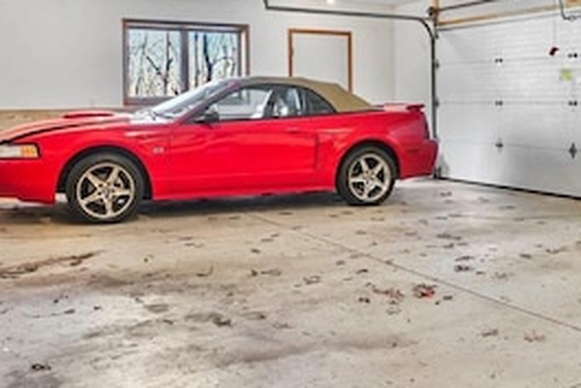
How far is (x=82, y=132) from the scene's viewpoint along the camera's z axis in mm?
5757

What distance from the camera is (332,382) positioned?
8.65ft

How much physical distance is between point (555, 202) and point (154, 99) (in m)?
4.99

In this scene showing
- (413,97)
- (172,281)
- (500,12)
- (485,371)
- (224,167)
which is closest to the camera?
(485,371)

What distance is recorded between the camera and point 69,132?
18.8 ft

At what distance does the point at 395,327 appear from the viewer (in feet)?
10.5

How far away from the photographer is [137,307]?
3.64 meters

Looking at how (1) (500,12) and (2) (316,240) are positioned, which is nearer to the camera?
(2) (316,240)

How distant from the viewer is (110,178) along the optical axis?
5.89 meters

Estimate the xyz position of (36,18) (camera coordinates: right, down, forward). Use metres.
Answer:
(-2.88, -2.04, 7.96)

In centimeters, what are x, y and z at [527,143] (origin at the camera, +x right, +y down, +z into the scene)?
(278, -59, 770)

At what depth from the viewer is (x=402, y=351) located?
2904mm

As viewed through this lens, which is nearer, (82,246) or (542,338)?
(542,338)

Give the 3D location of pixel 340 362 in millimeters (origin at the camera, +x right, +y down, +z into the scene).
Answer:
(214, 660, 2819)

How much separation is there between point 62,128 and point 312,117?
2.19 metres

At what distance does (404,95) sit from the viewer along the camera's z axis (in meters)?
9.81

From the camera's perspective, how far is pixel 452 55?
28.7ft

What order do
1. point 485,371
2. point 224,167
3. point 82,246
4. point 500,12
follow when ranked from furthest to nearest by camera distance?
1. point 500,12
2. point 224,167
3. point 82,246
4. point 485,371

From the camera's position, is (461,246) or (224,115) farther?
(224,115)

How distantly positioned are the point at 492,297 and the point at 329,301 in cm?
86

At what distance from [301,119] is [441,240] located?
2006 mm

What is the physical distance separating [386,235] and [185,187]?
1.87 meters

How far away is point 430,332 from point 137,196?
3488mm
